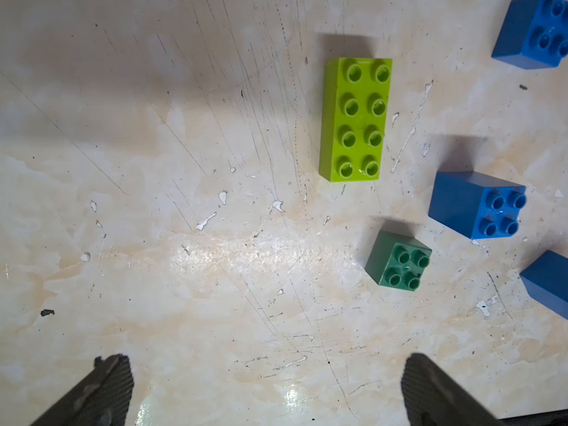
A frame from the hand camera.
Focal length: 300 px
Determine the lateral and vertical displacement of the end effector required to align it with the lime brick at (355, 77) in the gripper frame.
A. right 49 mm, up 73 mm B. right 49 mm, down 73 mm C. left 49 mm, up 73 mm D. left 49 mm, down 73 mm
A
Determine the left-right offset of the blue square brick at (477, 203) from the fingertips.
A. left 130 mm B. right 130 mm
B
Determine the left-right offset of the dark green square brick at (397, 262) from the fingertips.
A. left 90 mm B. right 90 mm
B
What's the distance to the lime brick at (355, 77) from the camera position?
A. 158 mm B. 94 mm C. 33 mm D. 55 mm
A
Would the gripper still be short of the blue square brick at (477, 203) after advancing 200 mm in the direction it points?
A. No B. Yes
A
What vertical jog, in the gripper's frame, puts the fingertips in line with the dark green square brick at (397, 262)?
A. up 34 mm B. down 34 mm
B
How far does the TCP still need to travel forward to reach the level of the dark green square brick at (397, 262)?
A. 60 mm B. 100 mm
B
